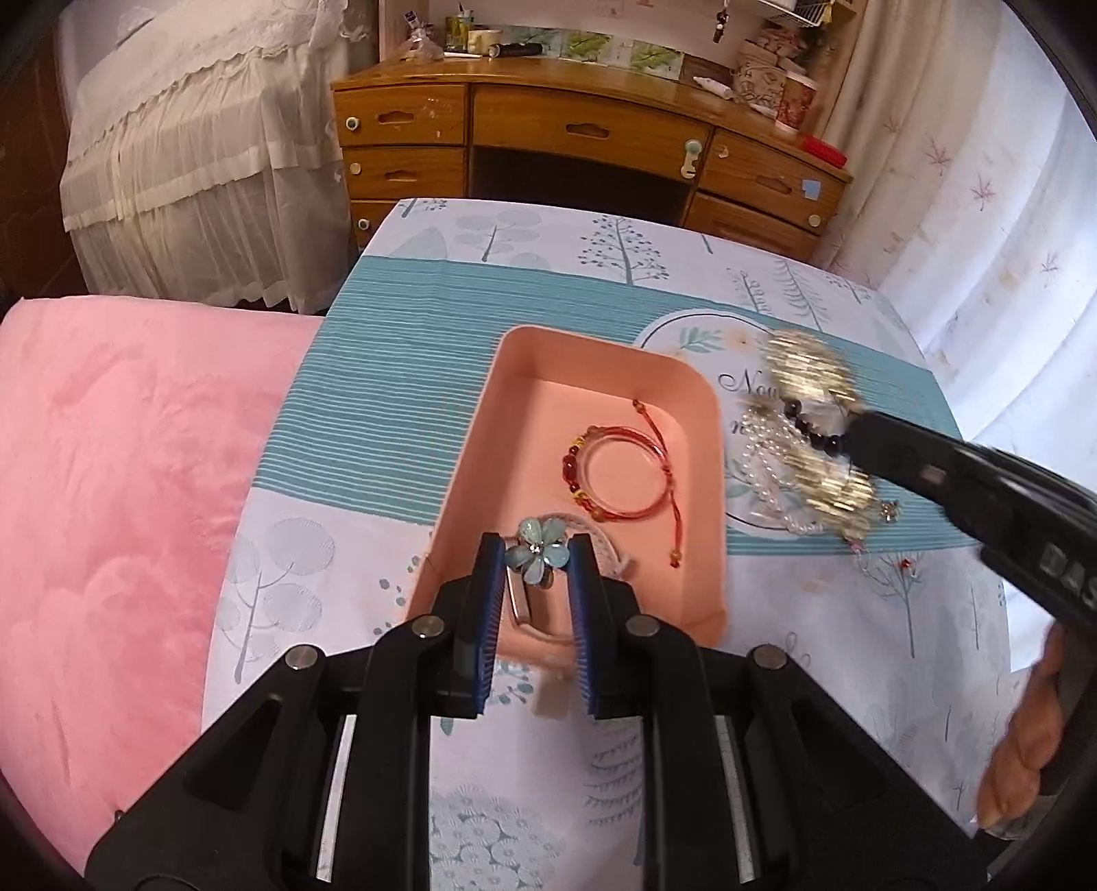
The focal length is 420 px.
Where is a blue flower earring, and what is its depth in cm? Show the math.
Position in the image: (539, 552)
Edge pixels: (525, 581), (555, 517)
Size in the image = √((555 - 525)² + (581 - 517)²) = 71 px
Physical size ≈ 2.3 cm
Depth = focal length · physical size / size in the image = 420 · 2.3 / 71 = 13.6 cm
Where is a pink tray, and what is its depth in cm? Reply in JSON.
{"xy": [550, 384], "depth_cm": 27.4}
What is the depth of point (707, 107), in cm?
67.6
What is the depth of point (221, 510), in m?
0.32
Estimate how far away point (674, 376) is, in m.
0.25
